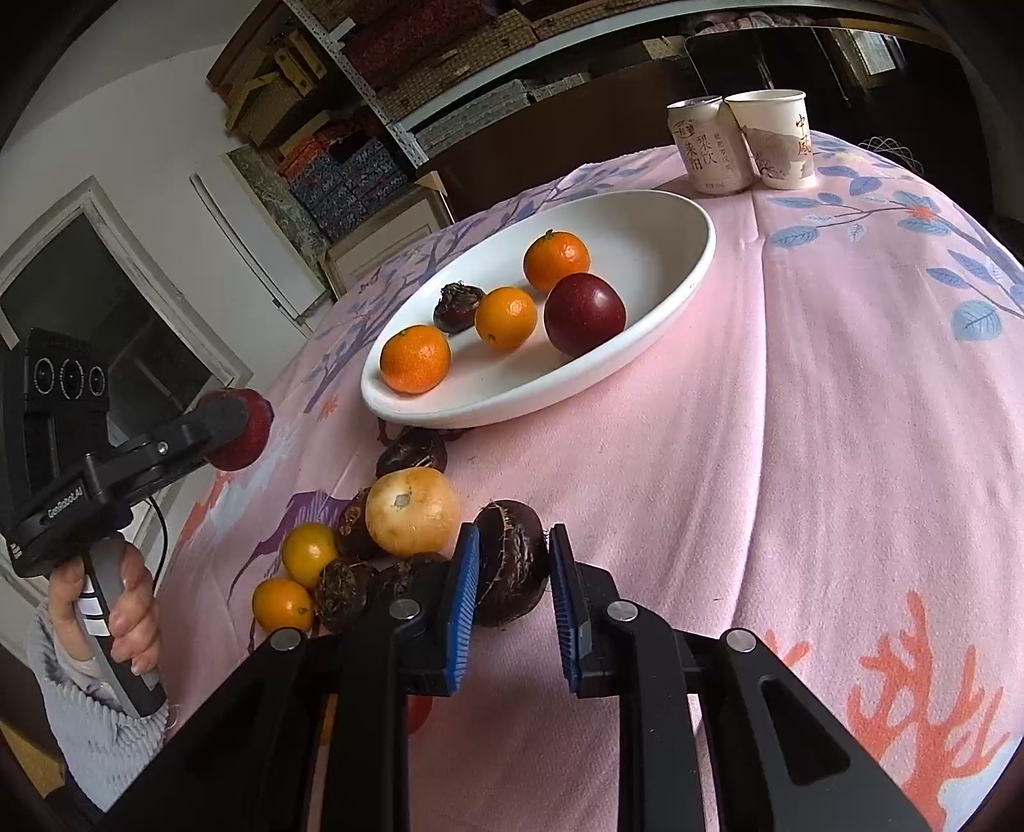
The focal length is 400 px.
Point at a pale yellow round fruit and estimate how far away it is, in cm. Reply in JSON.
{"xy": [411, 510], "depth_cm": 16.2}
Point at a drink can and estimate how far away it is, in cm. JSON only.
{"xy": [706, 146], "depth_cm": 23.3}
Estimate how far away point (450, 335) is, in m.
0.298
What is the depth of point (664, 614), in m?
0.108
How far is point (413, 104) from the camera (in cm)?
87.8
